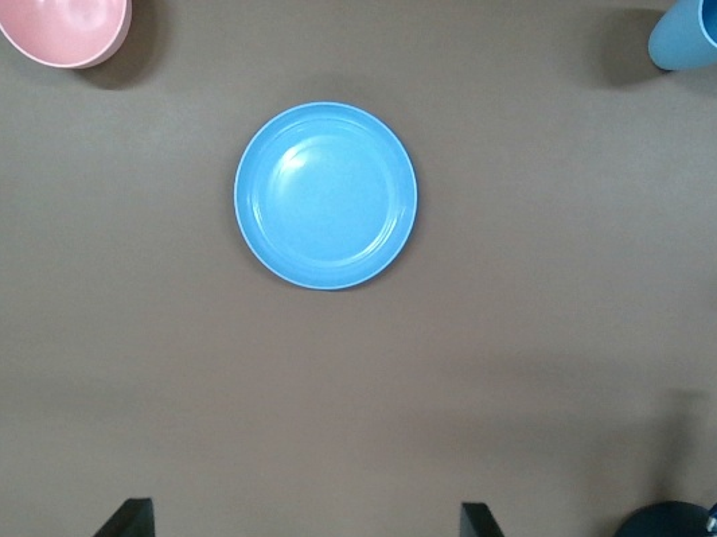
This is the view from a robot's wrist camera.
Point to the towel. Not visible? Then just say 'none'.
none

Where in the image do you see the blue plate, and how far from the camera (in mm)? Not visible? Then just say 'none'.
(326, 197), 578 mm

